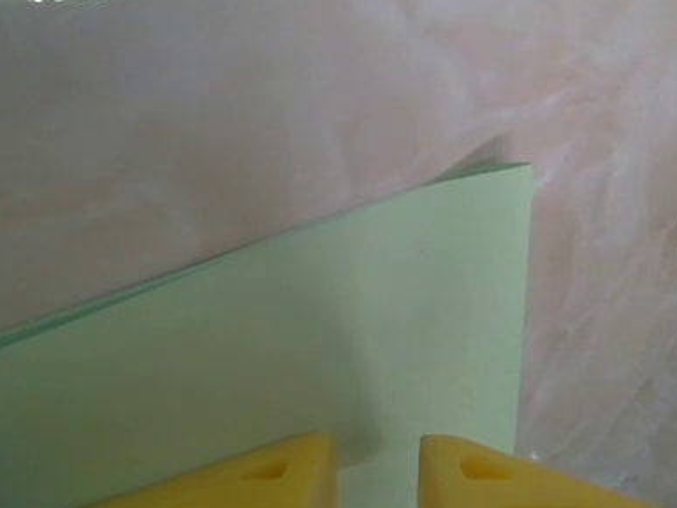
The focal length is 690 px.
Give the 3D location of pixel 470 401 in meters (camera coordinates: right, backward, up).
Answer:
(0.021, -0.109, -0.023)

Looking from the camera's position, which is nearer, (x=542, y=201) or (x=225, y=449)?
(x=225, y=449)

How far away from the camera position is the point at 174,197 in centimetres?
6.6

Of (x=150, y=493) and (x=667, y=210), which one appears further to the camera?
(x=667, y=210)

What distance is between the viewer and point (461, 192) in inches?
3.62

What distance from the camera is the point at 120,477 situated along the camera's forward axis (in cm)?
7.3

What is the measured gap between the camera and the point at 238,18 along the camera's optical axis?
0.208 feet

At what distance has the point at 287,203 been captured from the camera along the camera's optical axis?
0.075 m

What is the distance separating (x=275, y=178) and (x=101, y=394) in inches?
1.07

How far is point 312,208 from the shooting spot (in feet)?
0.254

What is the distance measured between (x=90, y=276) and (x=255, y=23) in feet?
0.092

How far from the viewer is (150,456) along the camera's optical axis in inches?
2.92

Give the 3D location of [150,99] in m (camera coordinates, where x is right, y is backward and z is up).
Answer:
(-0.017, -0.061, 0.014)

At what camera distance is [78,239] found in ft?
0.202

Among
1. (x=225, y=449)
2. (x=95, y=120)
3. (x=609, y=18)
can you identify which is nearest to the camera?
(x=95, y=120)

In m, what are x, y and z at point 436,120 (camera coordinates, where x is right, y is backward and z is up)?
(0.012, -0.085, 0.017)

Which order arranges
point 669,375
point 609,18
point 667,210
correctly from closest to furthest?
point 609,18 → point 667,210 → point 669,375

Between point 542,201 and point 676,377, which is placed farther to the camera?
point 676,377

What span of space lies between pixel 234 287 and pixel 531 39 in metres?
0.052

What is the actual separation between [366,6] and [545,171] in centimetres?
4.5

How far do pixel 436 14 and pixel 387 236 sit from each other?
0.027m

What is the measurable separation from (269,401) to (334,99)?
3.6 cm

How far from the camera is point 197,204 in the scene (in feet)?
0.223
